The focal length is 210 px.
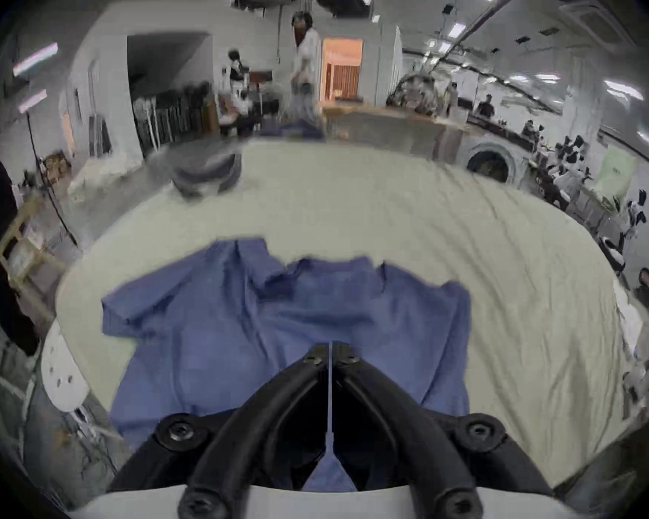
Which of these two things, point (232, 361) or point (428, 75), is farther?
point (428, 75)

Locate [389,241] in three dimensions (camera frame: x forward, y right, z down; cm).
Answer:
(34.7, 11.1, -2.9)

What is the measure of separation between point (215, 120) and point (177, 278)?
4.815m

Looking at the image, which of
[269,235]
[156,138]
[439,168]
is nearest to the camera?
[269,235]

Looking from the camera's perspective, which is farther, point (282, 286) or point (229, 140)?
point (229, 140)

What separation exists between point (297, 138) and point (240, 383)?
83.2 cm

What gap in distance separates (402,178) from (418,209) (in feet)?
0.555

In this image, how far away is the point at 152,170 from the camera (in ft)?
7.063

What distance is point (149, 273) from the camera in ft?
0.844

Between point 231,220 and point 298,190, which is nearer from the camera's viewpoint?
point 231,220

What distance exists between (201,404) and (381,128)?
1.078 metres

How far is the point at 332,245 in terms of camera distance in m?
0.330

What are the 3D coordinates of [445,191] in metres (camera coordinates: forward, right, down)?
(0.524, 0.348, -0.192)

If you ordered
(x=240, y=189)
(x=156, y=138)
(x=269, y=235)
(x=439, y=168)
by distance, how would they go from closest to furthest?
1. (x=269, y=235)
2. (x=240, y=189)
3. (x=439, y=168)
4. (x=156, y=138)

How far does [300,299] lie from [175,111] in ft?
16.306

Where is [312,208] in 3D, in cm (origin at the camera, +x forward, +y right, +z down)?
(39.7, -2.4, -9.8)

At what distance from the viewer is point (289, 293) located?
0.247 metres

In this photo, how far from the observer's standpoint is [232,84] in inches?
92.52

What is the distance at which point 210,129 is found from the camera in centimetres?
346.1

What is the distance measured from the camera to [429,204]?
45.4 cm

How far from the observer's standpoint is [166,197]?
410mm

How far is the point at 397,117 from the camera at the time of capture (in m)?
0.771

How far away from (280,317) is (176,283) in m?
0.156
